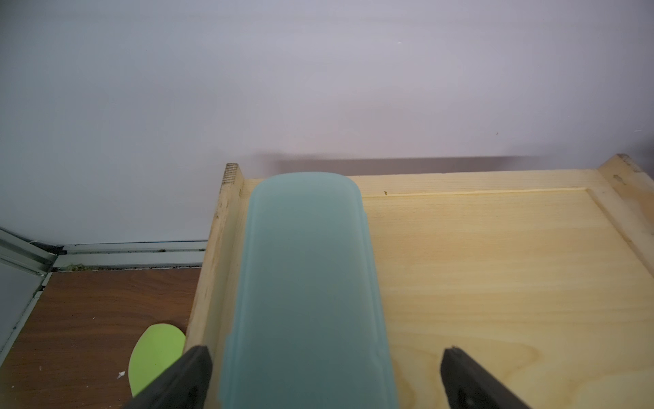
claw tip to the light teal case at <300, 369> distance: 16mm
